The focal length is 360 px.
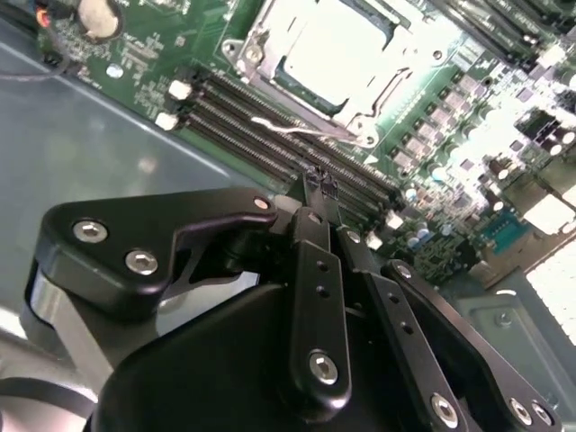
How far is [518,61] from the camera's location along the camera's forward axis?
17.4cm

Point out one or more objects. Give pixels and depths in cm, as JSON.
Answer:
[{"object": "cpu cover", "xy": [269, 76], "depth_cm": 19.2}]

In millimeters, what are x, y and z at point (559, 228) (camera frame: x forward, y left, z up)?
(200, -155, -8)

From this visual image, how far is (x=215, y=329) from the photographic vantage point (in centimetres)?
7.0

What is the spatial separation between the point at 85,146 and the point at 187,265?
11.9 centimetres

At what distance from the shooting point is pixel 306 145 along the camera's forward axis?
21.6 centimetres

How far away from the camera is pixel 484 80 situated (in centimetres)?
19.0

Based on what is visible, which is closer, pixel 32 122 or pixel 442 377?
pixel 442 377

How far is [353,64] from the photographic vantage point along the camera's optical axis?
185 mm

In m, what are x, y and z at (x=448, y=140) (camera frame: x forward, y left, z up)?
(0.209, -0.096, 0.043)

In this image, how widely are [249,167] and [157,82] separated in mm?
73

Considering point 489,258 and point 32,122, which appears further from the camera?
point 489,258

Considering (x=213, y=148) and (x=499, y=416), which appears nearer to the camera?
(x=499, y=416)

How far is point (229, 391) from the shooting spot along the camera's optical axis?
6.0 cm

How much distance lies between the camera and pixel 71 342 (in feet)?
0.229

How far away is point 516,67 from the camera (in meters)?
0.185
